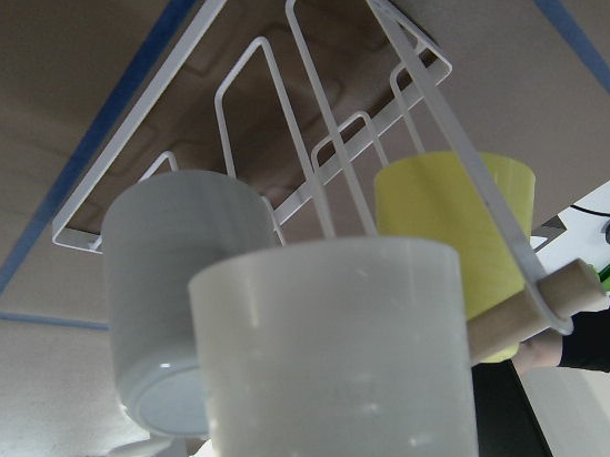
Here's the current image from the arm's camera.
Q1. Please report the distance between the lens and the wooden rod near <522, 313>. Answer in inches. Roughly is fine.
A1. 6 inches

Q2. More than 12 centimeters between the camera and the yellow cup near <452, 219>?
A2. yes

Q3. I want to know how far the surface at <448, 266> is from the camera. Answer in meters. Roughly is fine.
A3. 0.12 meters

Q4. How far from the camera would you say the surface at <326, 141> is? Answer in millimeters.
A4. 311 millimeters

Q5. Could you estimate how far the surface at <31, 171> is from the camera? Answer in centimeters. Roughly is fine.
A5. 28 centimeters

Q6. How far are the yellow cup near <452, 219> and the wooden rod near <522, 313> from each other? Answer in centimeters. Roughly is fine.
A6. 7 centimeters

